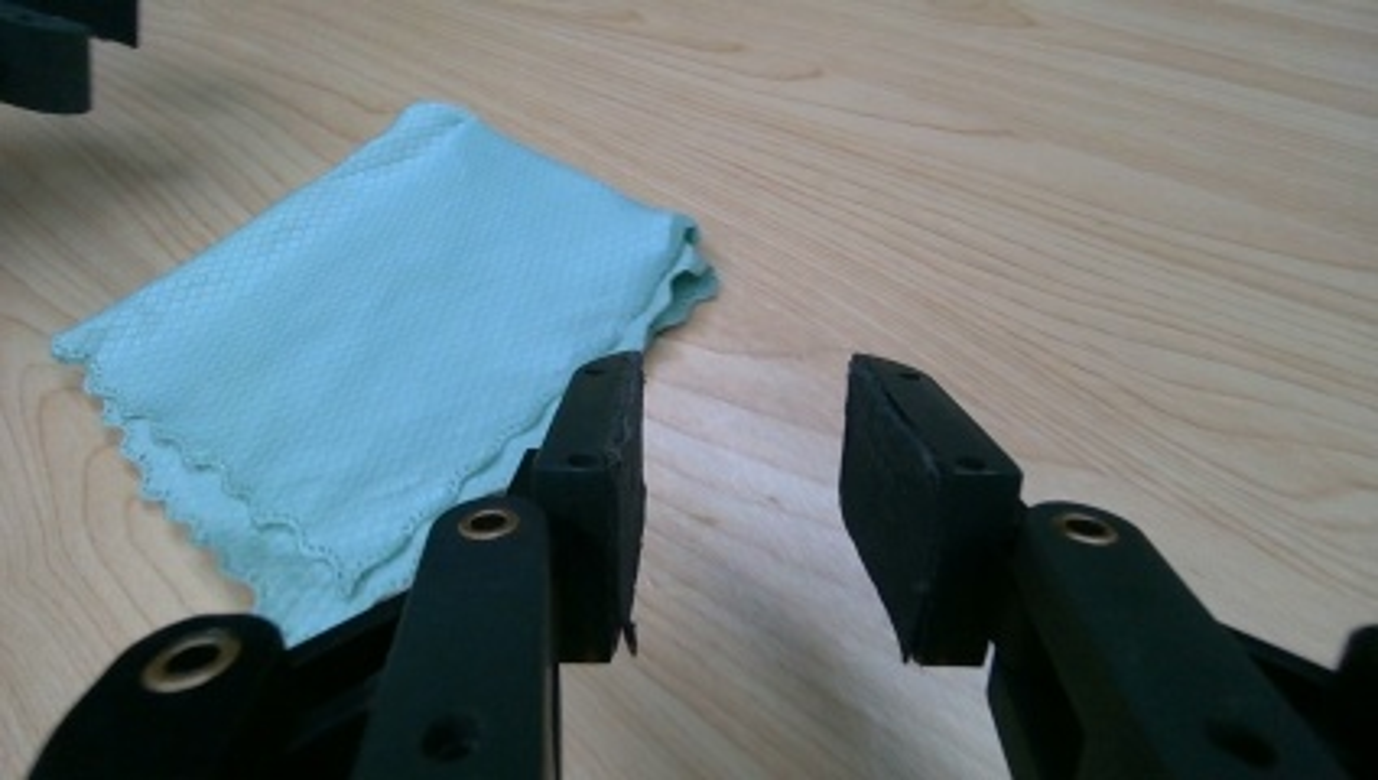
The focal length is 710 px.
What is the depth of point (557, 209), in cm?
20.3
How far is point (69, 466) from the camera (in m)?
0.169
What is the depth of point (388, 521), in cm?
15.0
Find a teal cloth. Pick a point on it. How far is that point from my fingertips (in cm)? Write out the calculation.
Where the fingertips would meet: pixel (743, 430), depth ≈ 11.2 cm
Teal cloth: pixel (326, 375), depth ≈ 17.6 cm
Forward = object depth - fingertip depth = 17.6 - 11.2 = 6.4 cm
Right of the fingertips ≈ -9.9 cm
Down from the fingertips ≈ -1.0 cm
Total distance = √(forward² + right² + down²) = √(6.4² + (-9.9)² + (-1.0)²) = 11.8 cm
